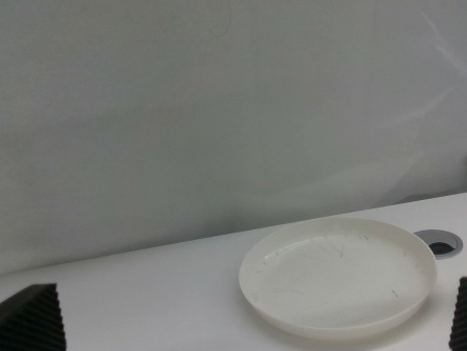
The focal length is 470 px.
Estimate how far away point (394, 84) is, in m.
0.563
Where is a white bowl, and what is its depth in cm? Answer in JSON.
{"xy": [338, 273], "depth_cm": 45.8}
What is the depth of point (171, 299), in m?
0.479
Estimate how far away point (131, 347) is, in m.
0.421
